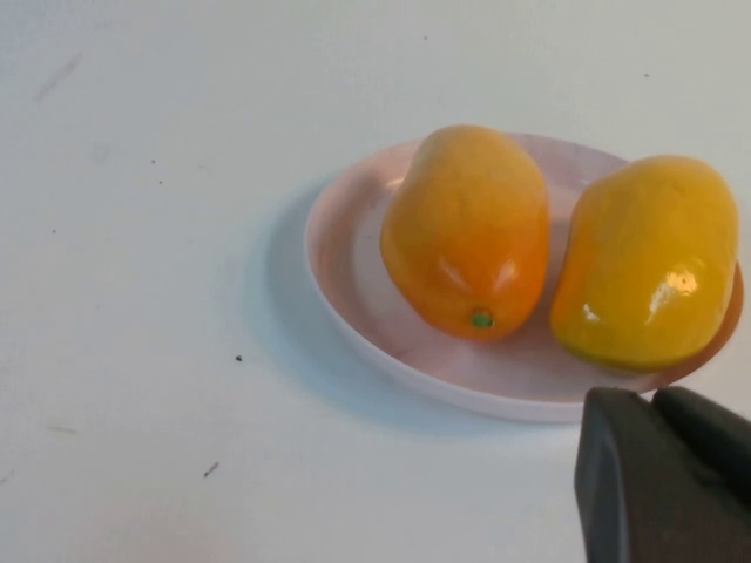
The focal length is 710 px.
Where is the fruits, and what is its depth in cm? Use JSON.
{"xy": [469, 229], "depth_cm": 25.6}
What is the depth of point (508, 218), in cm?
25.9
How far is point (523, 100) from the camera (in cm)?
46.0
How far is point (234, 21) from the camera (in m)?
0.535
